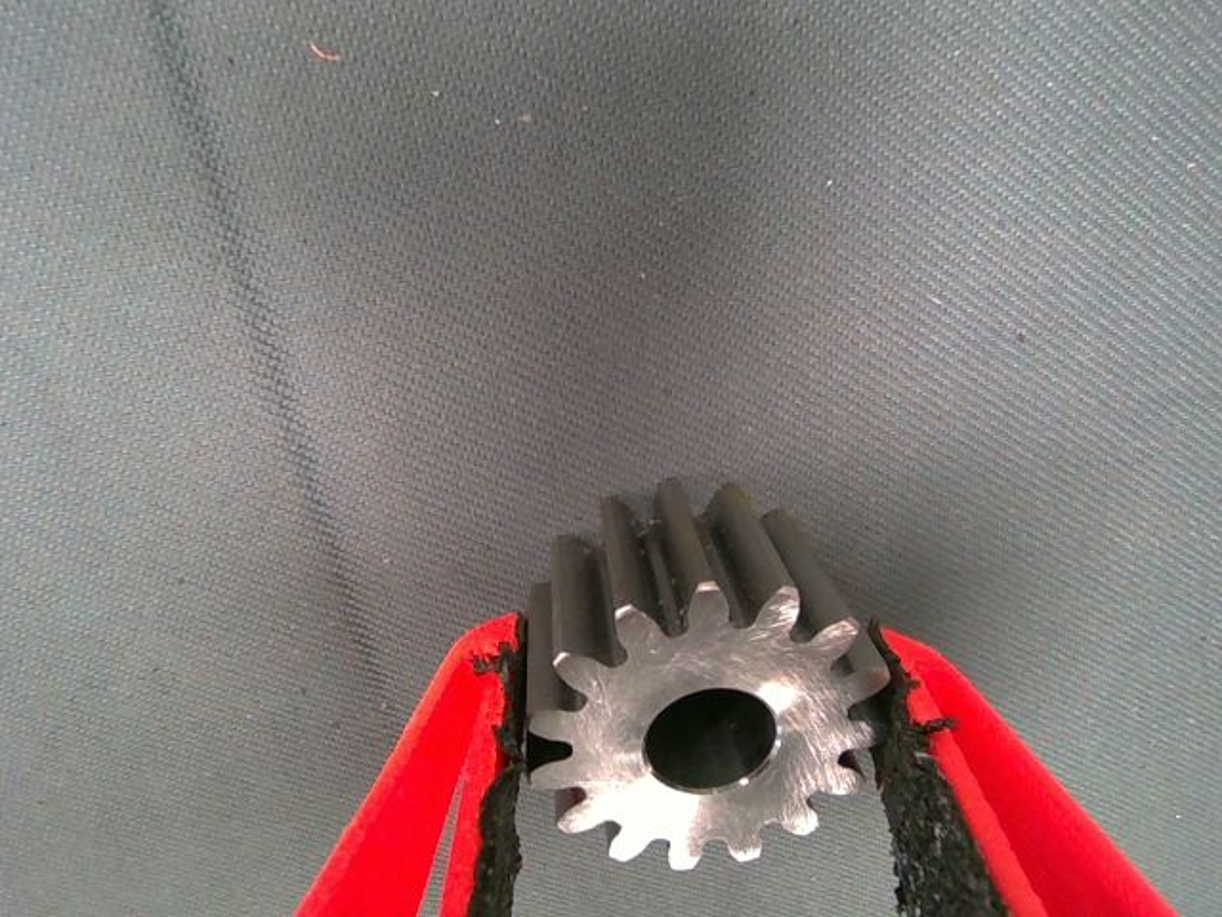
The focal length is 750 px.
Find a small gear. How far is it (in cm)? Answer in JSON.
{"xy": [697, 717], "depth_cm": 8.9}
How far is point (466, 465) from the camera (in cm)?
9.5
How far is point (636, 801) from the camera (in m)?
0.08
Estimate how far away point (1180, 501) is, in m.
0.11
